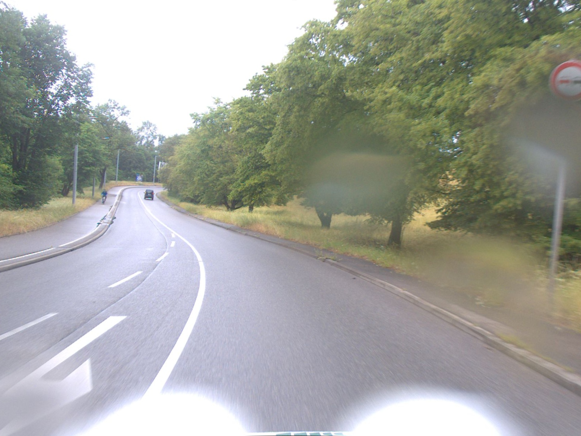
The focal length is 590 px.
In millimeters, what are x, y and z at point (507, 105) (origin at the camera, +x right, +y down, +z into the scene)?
(4920, -2424, 13275)

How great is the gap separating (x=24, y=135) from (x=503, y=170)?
127 feet

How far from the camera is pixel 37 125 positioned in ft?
140

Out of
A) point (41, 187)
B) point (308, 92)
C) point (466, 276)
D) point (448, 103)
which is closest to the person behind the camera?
point (466, 276)

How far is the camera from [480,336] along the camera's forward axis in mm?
7457

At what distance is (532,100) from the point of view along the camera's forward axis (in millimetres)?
11037

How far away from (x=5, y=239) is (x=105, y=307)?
585 inches

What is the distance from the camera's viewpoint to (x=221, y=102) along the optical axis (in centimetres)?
7379

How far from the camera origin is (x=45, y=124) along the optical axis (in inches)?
1739

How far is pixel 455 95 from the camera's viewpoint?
14496 mm

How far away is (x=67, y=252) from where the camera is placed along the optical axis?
20.3m

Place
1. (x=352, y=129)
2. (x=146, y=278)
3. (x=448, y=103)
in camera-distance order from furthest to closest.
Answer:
(x=352, y=129) > (x=448, y=103) > (x=146, y=278)

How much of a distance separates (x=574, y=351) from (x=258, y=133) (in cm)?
3371

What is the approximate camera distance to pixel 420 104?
15.6 meters

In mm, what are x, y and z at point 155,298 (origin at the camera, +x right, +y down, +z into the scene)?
(-2420, 1374, 10500)

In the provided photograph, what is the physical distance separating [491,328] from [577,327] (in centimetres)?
108

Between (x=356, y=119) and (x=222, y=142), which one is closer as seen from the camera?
(x=356, y=119)

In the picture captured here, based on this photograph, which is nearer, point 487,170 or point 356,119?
point 487,170

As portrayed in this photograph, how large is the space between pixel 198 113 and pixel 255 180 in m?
37.2

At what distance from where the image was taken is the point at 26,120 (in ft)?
125

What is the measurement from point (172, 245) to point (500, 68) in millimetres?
15702

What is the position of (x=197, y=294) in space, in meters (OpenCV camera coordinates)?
(-1.76, 1.38, 11.12)

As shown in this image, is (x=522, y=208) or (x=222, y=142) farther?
(x=222, y=142)
